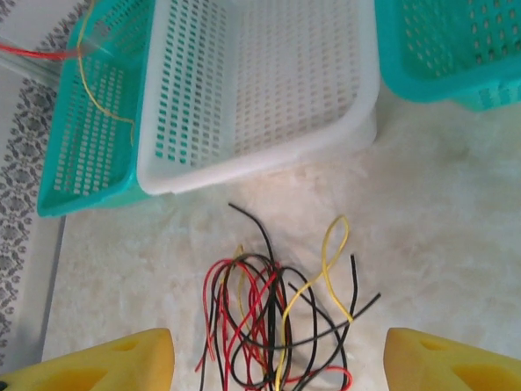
Does the right half of the photo contain less or more of the teal basket @ (484,54) than the left half? Answer in JSON.
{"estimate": "more"}
In a right-to-left scan of the image, is the teal basket @ (484,54) met before or after the midpoint? Answer in JSON.
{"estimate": "before"}
